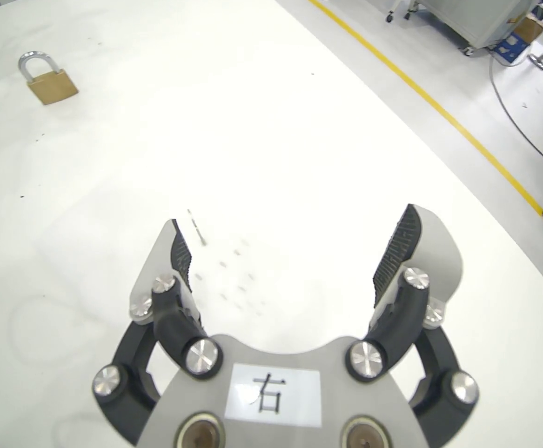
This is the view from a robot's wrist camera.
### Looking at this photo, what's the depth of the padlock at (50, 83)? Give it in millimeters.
About 244 mm.

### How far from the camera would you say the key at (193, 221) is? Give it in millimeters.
The depth is 236 mm.

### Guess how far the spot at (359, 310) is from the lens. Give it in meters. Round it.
About 0.23 m.

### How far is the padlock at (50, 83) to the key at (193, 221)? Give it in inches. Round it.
Around 10 in, point to point.

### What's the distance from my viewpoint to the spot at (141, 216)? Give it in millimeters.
The camera is 230 mm from the spot at (141, 216).

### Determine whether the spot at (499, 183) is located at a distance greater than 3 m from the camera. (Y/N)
N

